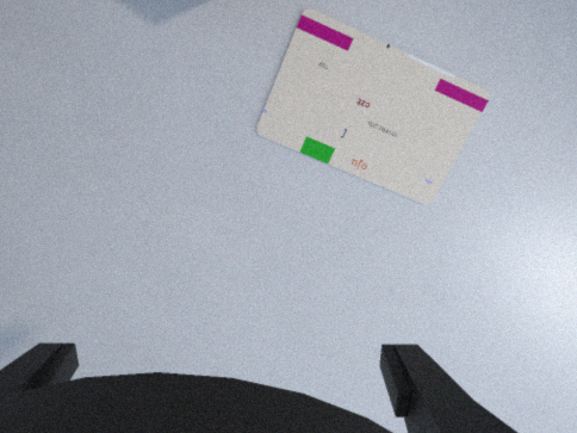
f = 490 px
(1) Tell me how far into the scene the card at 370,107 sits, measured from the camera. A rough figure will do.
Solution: Around 21 centimeters.
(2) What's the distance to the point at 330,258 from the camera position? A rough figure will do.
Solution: I'd estimate 23 centimeters.
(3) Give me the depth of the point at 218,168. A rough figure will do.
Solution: It's roughly 22 centimeters from the lens.
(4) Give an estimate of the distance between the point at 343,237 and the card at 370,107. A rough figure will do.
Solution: Just about 6 centimeters.
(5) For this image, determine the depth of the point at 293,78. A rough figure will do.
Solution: 20 centimeters.
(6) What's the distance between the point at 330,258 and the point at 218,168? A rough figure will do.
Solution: Around 7 centimeters, point to point.
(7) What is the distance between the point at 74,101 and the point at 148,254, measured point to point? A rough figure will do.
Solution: Looks like 7 centimeters.
